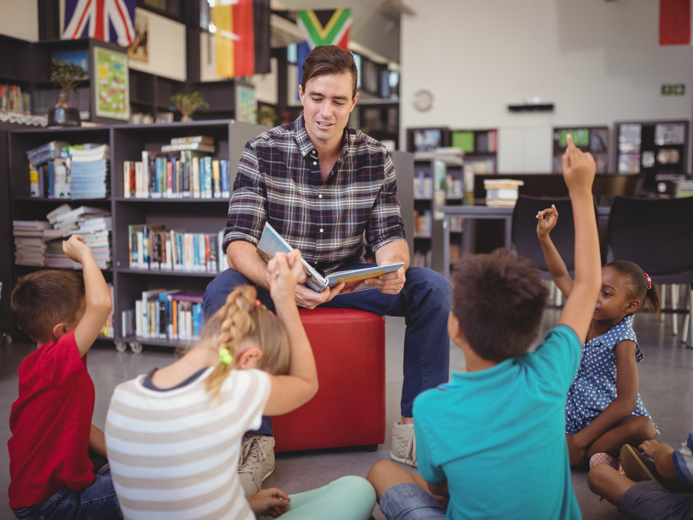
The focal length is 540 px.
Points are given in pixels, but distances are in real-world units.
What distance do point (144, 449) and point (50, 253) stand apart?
2908mm

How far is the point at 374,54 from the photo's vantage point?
11.1 metres

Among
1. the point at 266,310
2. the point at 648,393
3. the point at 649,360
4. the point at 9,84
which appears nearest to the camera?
the point at 266,310

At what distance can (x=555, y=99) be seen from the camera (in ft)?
26.7

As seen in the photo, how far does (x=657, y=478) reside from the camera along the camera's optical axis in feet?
4.45

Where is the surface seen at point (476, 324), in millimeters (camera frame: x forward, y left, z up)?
(946, -228, -114)

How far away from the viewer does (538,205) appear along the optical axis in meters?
3.21

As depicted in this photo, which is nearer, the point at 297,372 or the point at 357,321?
the point at 297,372

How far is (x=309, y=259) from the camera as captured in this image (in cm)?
193

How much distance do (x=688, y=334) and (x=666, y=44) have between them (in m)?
5.43

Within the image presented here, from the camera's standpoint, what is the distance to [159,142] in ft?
10.9

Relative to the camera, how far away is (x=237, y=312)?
3.16 ft

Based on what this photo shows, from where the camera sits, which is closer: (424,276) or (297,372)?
(297,372)

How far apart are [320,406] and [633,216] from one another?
2.31m

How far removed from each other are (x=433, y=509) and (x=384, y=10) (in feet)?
33.4

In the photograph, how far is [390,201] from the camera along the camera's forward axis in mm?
2004

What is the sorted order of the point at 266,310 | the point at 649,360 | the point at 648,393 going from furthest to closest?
the point at 649,360 → the point at 648,393 → the point at 266,310

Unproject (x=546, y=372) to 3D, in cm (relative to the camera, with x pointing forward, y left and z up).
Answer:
(93, -34, -19)

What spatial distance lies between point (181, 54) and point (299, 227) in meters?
7.17

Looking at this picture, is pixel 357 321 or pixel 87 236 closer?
pixel 357 321

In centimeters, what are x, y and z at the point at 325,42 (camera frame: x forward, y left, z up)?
(683, 27, 275)

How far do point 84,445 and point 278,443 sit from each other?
622 mm

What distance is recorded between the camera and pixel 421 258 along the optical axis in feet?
18.4
